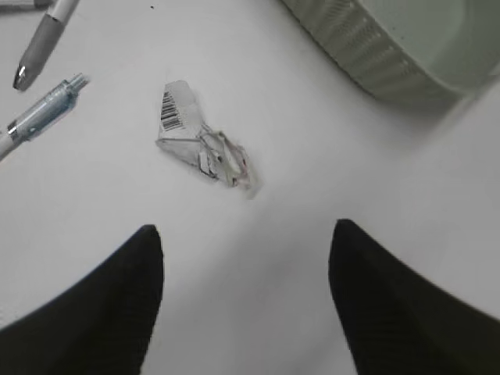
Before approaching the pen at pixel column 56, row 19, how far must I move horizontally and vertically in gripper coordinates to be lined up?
The gripper should go 124 mm left and 60 mm up.
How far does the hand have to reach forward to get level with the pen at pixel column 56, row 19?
Still 181 mm.
